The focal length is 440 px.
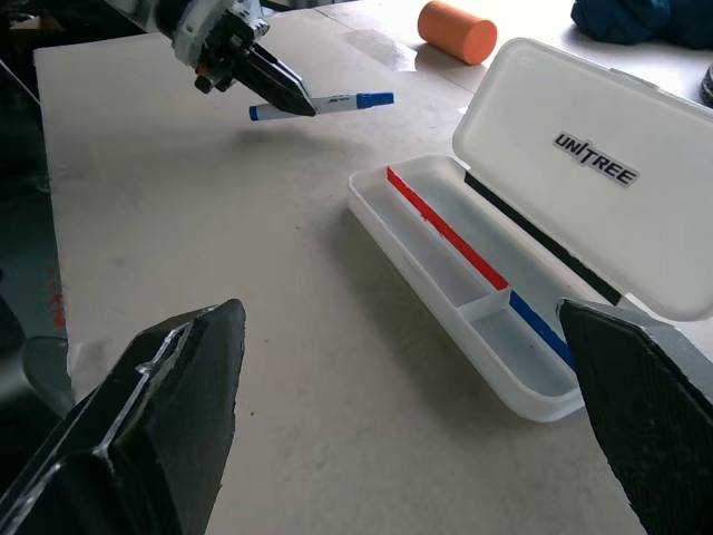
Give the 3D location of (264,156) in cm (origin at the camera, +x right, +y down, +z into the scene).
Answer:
(-6.7, -8.7, 34.6)

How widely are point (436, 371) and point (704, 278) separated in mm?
127

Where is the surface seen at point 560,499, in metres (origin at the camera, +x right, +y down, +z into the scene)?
(0.080, 0.089, 0.165)

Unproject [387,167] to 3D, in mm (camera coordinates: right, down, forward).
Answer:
(26, -69, 305)

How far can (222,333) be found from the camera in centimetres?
8.5

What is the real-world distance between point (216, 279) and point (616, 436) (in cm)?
21.6

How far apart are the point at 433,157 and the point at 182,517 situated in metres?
0.289

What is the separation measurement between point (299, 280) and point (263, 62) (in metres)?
0.203

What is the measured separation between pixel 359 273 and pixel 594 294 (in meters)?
0.129

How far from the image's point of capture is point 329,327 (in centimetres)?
22.7

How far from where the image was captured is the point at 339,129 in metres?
0.369

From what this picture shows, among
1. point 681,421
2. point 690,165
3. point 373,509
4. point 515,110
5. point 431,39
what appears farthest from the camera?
point 431,39

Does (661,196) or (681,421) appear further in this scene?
(661,196)

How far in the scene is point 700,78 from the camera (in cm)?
46.0

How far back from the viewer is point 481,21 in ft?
1.453

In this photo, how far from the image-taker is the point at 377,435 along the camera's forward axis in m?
0.186

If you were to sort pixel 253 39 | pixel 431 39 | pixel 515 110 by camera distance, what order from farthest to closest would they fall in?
1. pixel 431 39
2. pixel 253 39
3. pixel 515 110

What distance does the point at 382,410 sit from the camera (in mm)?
194

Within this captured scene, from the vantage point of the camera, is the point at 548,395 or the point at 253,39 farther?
the point at 253,39

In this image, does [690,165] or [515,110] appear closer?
[690,165]

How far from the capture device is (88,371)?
21.2 cm

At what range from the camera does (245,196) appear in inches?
12.23

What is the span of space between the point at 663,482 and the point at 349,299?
0.180 m
